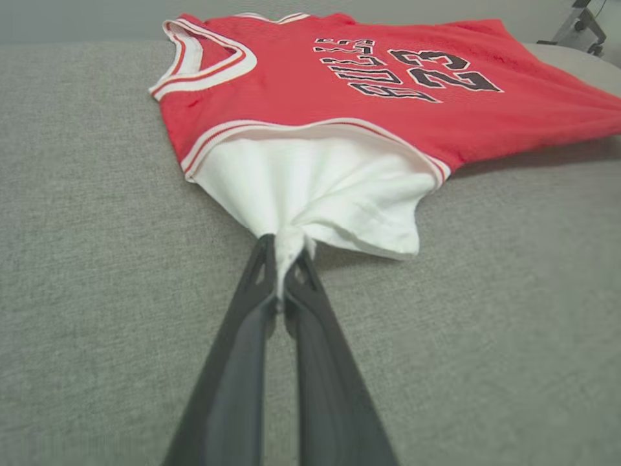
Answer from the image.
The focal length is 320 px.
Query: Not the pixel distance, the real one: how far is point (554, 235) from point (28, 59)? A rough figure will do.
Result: Going straight from point (554, 235) to point (28, 59) covers 39 centimeters.
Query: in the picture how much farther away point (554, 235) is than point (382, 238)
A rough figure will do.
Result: The offset in depth of point (554, 235) relative to point (382, 238) is 5 centimeters.
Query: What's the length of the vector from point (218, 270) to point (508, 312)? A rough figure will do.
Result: The straight-line distance between point (218, 270) and point (508, 312) is 15 centimeters.
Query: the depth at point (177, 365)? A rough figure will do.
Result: The photo places point (177, 365) at a depth of 12 centimeters.
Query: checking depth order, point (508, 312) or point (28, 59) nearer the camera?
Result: Between point (508, 312) and point (28, 59), the one that comes first in depth is point (508, 312).
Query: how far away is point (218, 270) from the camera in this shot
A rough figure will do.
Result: From the viewpoint of this photo, point (218, 270) is 15 centimeters away.
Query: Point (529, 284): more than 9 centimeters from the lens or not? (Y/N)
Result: Y
